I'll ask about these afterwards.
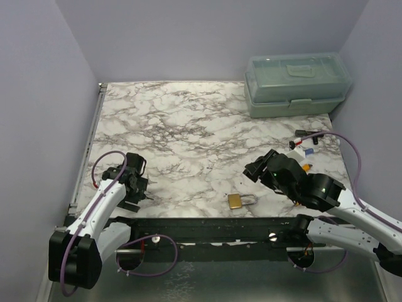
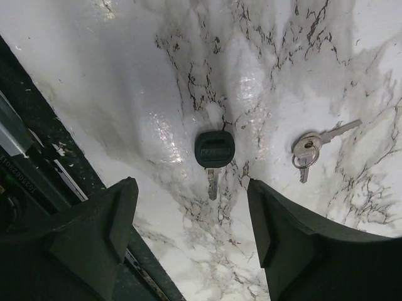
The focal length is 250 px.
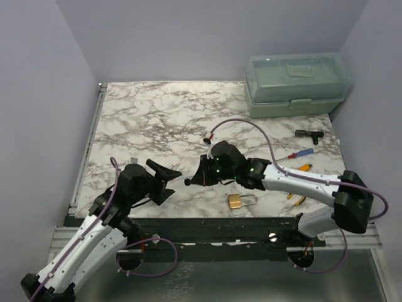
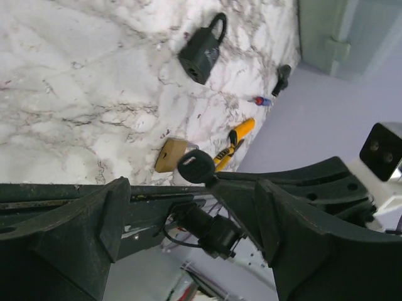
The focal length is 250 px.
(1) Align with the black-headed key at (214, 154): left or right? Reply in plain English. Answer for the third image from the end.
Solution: Relative to the end effector, the black-headed key at (214, 154) falls on the right.
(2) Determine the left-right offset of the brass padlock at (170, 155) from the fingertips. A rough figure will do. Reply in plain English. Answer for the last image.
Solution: I need to move sideways to line up with the brass padlock at (170, 155), and the move is 4 cm left.
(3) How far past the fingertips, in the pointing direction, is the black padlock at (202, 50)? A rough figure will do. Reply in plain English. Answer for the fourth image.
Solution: The remaining forward travel before the fingers are even with the black padlock at (202, 50) is 20 cm.
